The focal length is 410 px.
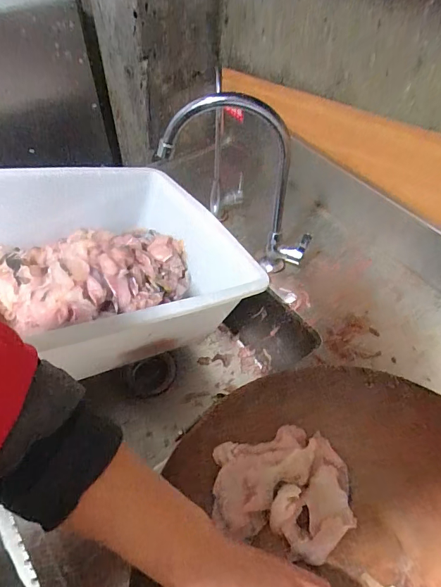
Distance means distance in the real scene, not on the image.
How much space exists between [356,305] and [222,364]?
329 millimetres

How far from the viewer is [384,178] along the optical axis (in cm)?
90.1

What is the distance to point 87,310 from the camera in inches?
24.23

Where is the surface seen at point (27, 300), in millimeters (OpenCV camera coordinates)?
(-295, 10, 624)

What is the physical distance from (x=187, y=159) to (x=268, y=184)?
0.230m

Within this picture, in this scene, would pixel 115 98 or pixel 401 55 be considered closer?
pixel 401 55

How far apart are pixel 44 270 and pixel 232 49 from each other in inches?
24.01

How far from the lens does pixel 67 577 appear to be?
17.21 inches

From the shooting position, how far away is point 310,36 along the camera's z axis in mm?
683

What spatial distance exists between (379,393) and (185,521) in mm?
268

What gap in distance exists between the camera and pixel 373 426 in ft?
1.491

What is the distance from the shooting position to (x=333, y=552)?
0.378m

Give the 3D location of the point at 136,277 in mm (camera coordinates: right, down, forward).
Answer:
(-144, -27, 702)

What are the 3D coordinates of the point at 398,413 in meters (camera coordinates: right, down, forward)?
(0.201, 0.136, 0.462)

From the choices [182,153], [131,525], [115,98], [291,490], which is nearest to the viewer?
[131,525]

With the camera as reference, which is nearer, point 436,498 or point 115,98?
point 436,498

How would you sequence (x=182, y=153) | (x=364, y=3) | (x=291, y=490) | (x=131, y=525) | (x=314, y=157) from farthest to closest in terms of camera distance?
(x=182, y=153) > (x=314, y=157) > (x=364, y=3) > (x=291, y=490) > (x=131, y=525)

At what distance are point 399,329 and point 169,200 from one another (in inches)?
19.89

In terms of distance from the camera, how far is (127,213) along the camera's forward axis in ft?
2.739

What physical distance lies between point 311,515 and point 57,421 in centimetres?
25.4

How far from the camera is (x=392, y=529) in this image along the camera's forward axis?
1.288 feet

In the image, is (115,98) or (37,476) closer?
(37,476)

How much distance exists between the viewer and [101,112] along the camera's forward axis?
3.431 feet
